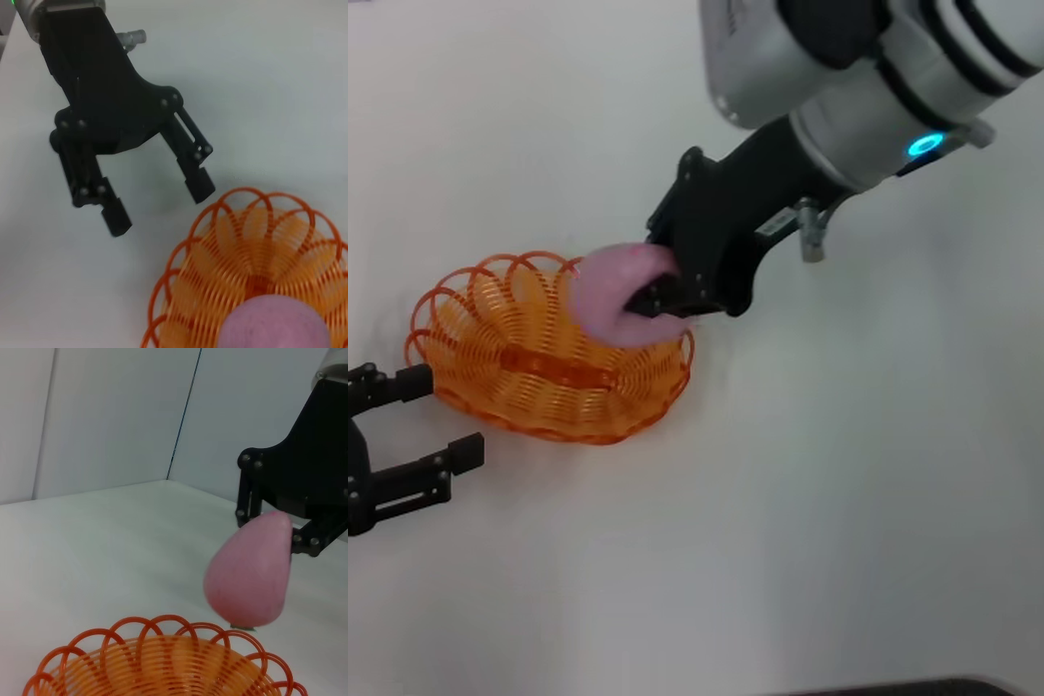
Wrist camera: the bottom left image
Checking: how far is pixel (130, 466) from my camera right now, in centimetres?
74.8
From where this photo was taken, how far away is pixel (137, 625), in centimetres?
36.5
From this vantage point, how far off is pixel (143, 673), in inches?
11.2
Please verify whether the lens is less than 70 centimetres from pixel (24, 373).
yes
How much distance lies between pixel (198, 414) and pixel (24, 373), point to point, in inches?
16.1
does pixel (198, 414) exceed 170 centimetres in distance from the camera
no
